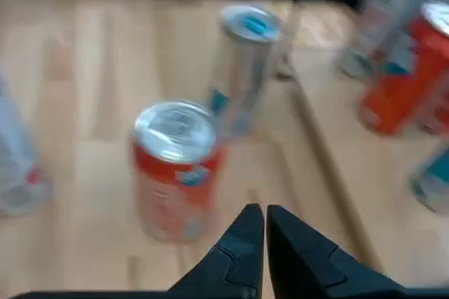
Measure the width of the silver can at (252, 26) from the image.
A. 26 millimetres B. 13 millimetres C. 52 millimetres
C.
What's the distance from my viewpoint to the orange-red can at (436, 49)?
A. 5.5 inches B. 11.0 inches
B.
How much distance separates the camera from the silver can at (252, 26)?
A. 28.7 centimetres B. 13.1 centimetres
A.
